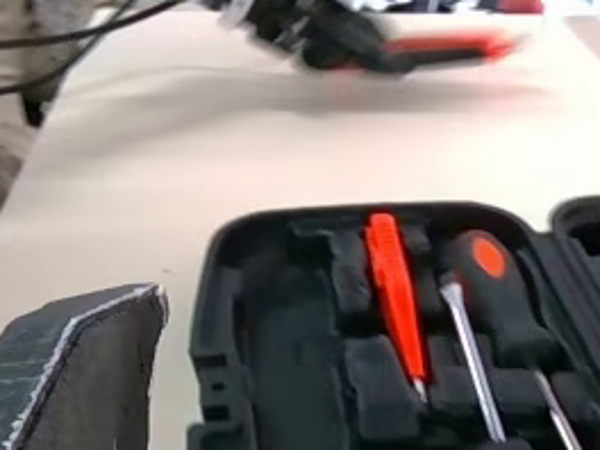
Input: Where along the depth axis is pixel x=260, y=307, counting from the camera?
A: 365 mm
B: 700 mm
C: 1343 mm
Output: A
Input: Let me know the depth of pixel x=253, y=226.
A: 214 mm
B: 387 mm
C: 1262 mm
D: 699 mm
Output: B
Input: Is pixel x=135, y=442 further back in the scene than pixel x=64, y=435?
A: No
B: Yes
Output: B
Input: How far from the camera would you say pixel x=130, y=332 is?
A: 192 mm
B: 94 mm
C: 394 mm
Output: B
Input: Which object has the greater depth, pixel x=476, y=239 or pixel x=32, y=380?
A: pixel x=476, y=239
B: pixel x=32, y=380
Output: A
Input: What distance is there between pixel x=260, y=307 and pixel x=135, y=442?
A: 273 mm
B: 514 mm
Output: A
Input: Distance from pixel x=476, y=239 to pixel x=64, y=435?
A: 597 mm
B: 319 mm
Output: B
